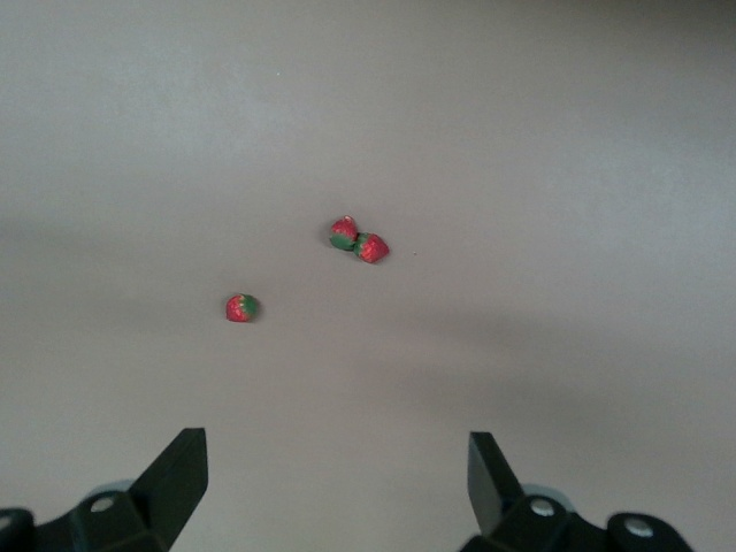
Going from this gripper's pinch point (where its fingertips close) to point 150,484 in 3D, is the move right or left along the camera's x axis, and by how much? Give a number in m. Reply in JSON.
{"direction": "left", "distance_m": 0.046}

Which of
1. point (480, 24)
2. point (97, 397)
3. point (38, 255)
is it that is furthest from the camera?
point (97, 397)

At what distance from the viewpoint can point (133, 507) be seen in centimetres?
10.2

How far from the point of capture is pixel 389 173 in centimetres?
49.4

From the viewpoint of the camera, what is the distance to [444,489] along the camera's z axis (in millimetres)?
566

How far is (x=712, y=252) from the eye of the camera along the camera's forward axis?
1.672 feet

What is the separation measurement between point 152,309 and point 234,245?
4.99 inches

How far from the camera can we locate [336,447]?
0.555 m

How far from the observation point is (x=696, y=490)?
56.8cm

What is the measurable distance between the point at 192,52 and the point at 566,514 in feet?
1.725

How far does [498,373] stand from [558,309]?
0.103 m

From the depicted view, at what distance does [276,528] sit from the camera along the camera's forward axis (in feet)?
1.897

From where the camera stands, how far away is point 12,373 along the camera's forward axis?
1.760 feet

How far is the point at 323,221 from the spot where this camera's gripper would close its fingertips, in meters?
0.365

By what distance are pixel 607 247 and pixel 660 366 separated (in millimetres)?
165

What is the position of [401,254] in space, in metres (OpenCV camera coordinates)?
(0.036, -0.026, 0.512)

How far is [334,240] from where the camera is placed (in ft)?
1.604

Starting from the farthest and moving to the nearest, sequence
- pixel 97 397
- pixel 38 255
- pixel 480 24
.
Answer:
pixel 97 397 → pixel 38 255 → pixel 480 24

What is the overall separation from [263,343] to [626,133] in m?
0.474

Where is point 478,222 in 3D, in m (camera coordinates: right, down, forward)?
(0.122, -0.063, 0.505)

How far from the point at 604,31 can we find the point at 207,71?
423mm

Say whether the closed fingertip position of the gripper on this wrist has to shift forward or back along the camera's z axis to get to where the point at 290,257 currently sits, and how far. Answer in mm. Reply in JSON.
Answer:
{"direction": "forward", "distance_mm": 348}

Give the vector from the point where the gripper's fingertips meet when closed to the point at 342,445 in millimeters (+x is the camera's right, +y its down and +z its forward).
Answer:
(-25, 150, 391)

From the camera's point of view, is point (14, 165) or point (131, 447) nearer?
point (14, 165)

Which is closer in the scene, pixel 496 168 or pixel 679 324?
pixel 496 168

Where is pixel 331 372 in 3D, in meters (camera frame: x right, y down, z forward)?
(-0.047, 0.114, 0.537)
